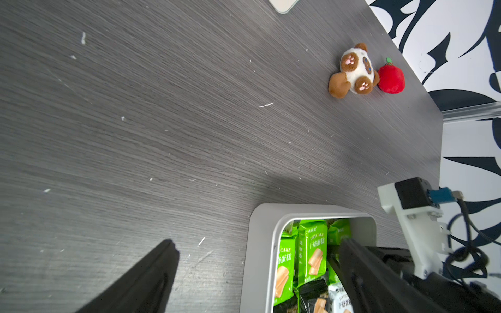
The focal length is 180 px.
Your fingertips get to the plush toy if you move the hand 17.4 centimetres to the right, 6.7 centimetres up and 26.2 centimetres forward.
